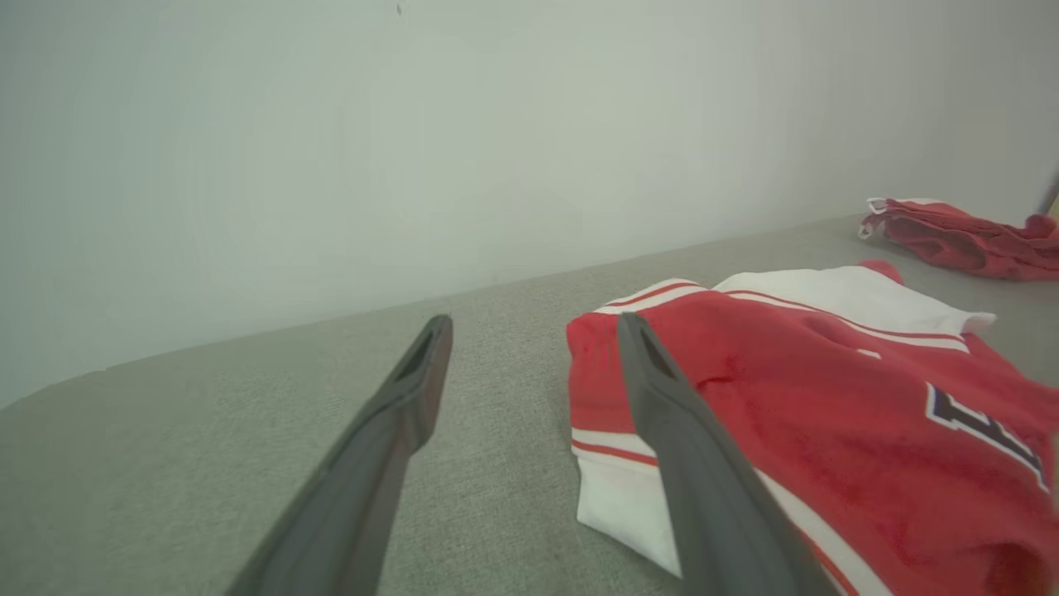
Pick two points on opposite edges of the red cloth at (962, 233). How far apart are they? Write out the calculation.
True span ≈ 5.1 cm
Opposite edges: (958, 268), (965, 212)
Span in the image = √((965 − 958)² + (268 − 212)²) = 56 px
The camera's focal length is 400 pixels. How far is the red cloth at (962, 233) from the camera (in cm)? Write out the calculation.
Distance from the camera = focal length × true span ÷ span in the image = 400 × 5.1 ÷ 56 = 36.4 cm
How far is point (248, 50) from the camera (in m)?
0.374
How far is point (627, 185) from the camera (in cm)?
55.8
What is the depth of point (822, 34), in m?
0.534
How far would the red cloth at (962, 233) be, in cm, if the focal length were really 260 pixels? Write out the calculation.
Distance from the camera = focal length × true span ÷ span in the image = 260 × 5.1 ÷ 56 = 23.7 cm
